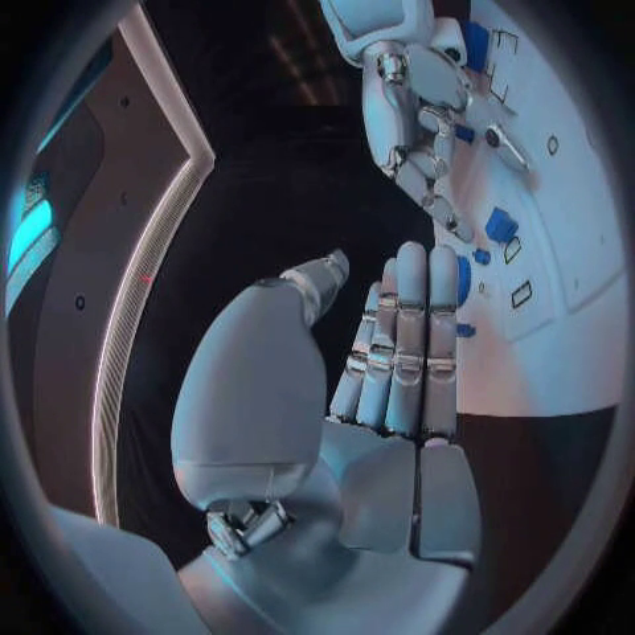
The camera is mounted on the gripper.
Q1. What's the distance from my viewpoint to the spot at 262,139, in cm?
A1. 125.5 cm

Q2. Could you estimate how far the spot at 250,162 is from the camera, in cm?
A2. 115.8 cm

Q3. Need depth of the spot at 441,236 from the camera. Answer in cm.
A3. 28.9 cm

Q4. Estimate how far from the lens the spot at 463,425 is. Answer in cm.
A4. 16.3 cm

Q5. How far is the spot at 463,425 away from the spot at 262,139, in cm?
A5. 190.7 cm

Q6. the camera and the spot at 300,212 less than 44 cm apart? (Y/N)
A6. N

